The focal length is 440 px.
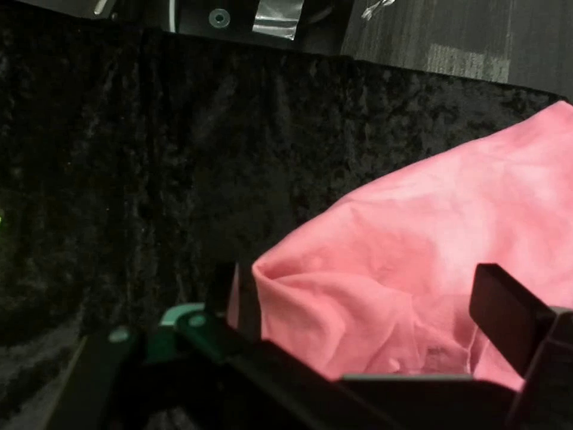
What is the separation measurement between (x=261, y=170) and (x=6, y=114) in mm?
170

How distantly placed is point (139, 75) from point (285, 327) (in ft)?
0.636

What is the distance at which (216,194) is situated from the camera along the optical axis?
0.909 ft

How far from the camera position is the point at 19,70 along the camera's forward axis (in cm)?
28.9

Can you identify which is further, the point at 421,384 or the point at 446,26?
the point at 446,26

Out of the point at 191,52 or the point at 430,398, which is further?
the point at 191,52

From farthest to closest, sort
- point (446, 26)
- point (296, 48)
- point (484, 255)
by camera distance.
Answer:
point (446, 26)
point (296, 48)
point (484, 255)

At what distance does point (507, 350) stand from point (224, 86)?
23.2 cm

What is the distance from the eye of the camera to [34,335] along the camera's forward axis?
250 mm

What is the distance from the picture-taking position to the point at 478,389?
9.3cm

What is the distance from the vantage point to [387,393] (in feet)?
0.299

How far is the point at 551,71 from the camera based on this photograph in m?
1.472

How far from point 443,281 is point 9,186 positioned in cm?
26.1

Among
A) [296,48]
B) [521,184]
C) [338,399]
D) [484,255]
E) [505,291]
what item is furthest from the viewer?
[296,48]

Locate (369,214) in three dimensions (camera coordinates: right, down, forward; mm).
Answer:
(46, 0, 242)

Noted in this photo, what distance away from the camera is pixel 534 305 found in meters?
0.128

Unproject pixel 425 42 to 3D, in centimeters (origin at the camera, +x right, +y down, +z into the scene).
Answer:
(46.6, -57.8, 148.7)

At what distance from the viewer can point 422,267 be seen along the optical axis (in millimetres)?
224

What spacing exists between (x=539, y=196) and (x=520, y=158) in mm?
29

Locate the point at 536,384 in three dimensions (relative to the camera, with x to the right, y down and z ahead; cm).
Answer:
(4.8, 3.3, 8.5)

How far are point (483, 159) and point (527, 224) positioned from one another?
4.8 cm

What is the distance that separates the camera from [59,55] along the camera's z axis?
293 mm
